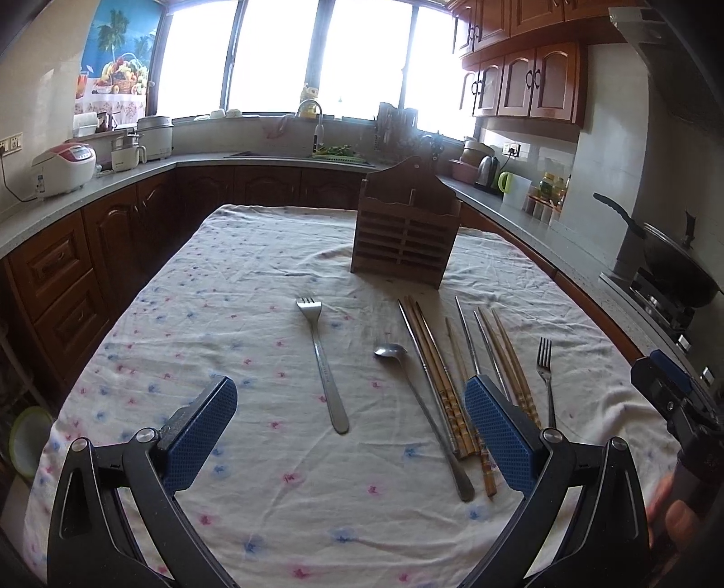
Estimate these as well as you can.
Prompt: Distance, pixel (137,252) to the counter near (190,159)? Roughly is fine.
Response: 607 millimetres

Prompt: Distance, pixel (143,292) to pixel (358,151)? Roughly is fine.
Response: 1682 millimetres

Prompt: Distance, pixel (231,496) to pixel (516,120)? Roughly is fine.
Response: 1708 millimetres

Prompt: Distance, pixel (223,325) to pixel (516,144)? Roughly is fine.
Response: 1924 millimetres

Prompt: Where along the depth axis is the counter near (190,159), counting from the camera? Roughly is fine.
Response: 1232 millimetres

